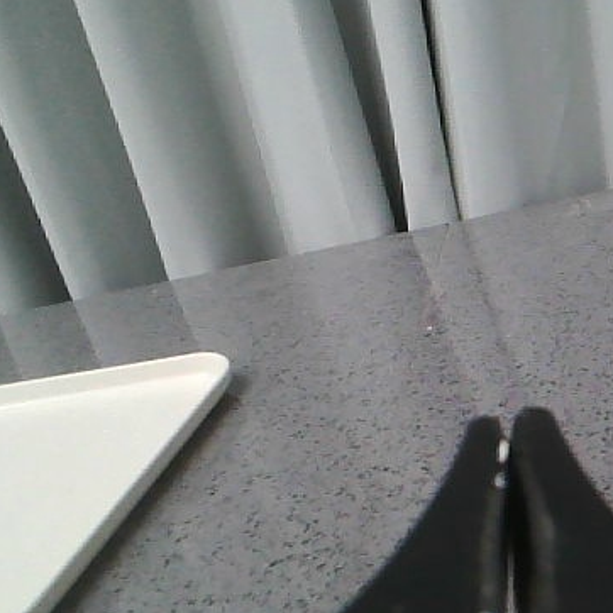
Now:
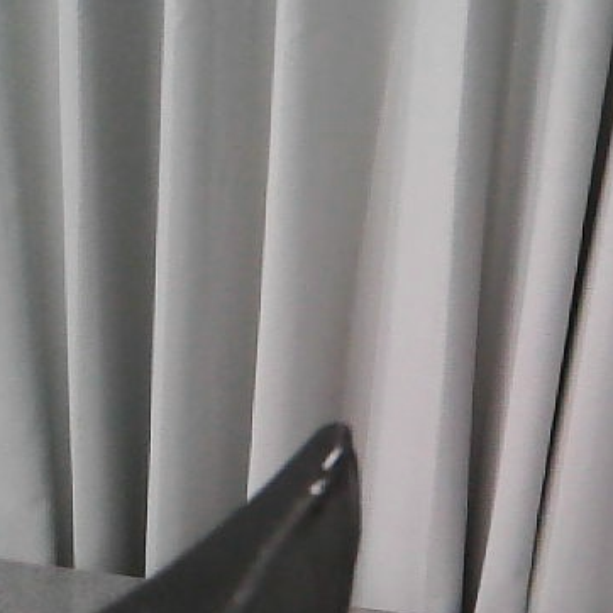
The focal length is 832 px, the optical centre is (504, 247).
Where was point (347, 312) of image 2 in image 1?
out of view
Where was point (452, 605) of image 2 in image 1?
[385, 226]
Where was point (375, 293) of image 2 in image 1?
out of view
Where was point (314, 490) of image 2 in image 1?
on the gripper
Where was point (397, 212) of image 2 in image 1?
out of view
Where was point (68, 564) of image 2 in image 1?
out of view
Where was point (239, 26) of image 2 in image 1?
out of view
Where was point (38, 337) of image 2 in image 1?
out of view
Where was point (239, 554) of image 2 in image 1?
on the gripper
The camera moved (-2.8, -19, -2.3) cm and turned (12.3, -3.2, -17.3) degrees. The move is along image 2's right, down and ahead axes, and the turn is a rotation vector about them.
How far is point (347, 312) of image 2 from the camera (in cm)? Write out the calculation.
Same point in image 1: out of view, so can't triangulate
Estimated depth ≈ 69.6 cm
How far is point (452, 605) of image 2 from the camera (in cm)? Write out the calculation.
Same point in image 1: (385, 226)
Lens distortion: small
Corrected for the turn = (385, 226) rotated by (-12.3, 3.2, 17.3) degrees = (415, 375)
Disparity in y = 375 - 605 = -230 px
Pixels from centre = 375 - 247 = 128 px
Depth = (focal length * move down - pixels from centre * move ahead) / disparity = (832 * (-19) - 128 * (-2.3)) / (-230) = (-15808 - (-294.4)) / (-230) = -15513.6 / (-230) = 67.5 cm
